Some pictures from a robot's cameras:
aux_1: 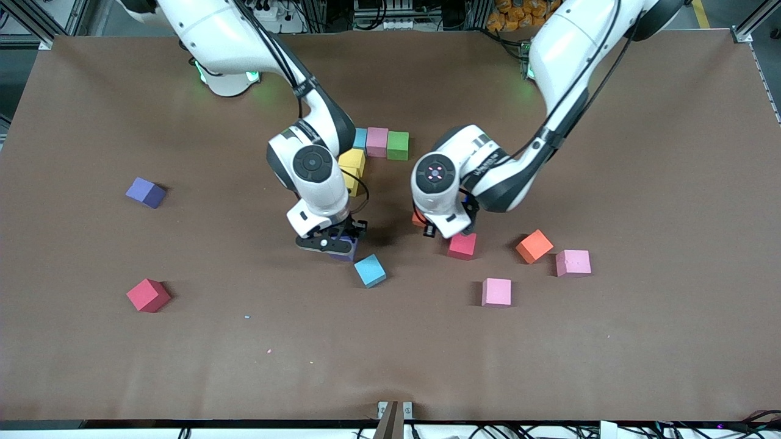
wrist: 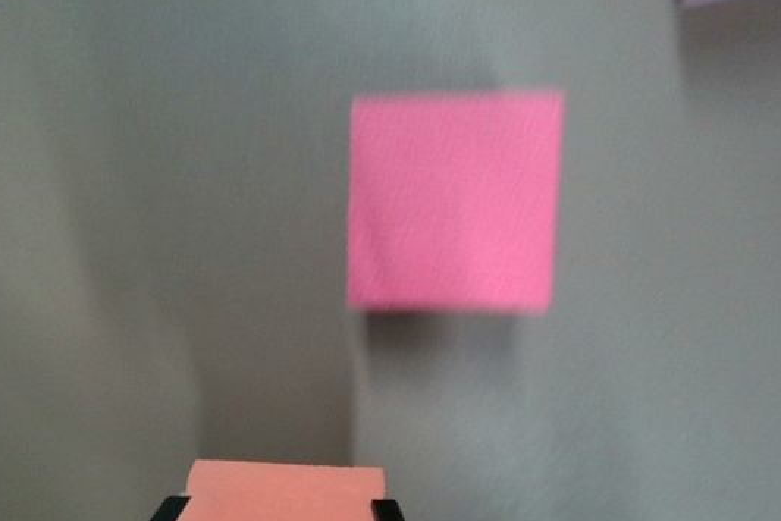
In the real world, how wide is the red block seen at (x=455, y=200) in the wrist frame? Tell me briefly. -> 5.9 centimetres, roughly.
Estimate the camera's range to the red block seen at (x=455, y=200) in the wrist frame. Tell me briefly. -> Roughly 16.3 centimetres from the viewpoint.
